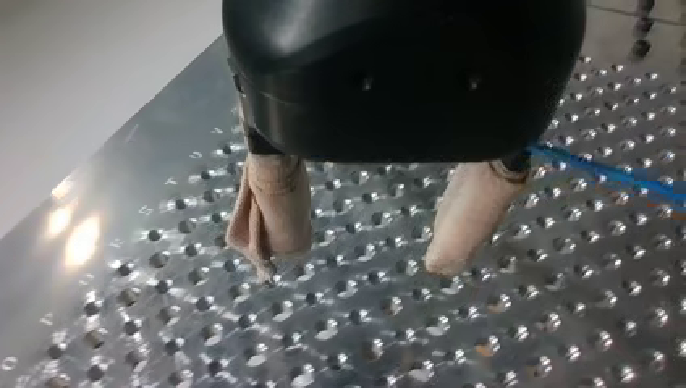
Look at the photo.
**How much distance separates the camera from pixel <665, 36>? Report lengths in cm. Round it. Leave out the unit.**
33

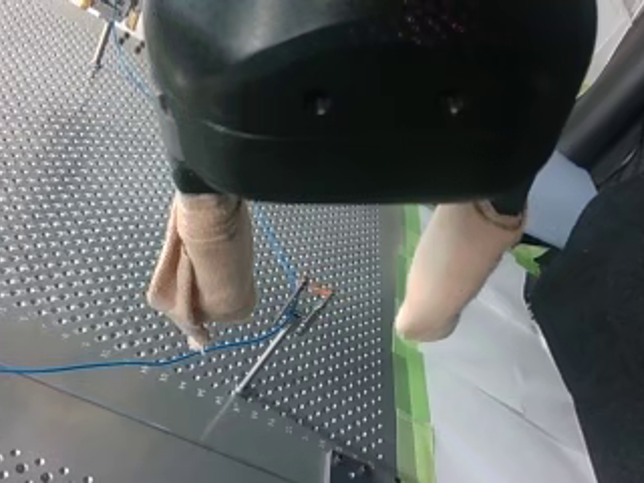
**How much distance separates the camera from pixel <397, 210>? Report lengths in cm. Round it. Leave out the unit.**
111

